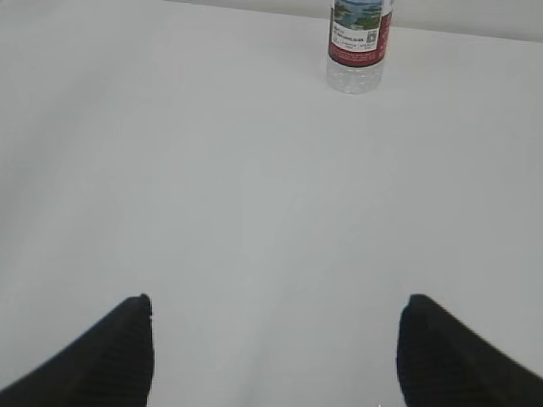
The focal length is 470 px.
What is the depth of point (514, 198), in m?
0.43
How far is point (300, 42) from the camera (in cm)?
59.8
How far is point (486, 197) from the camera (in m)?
0.43
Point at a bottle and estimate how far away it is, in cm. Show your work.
Location: (358, 21)
Opposite edges: (329, 43), (385, 48)
Apparent size = √((385 − 329)² + (48 − 43)²) = 56 px
True size ≈ 5.9 cm
Distance from the camera = focal length × true size / apparent size = 470 × 5.9 / 56 = 49.5 cm
